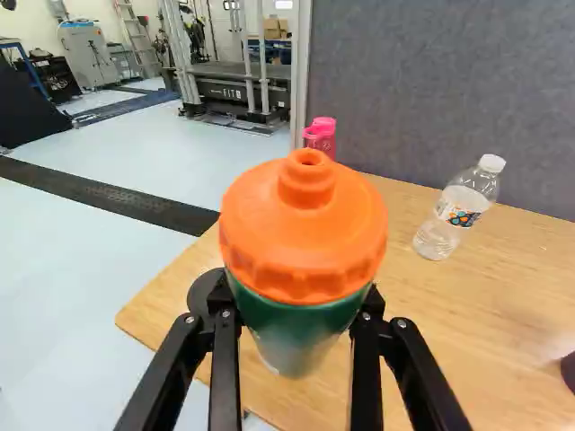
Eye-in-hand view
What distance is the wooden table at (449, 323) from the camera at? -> 12.3 inches
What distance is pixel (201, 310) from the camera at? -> 12.5 inches
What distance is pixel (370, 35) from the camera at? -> 18.8 inches
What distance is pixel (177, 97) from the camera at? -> 160.4 inches
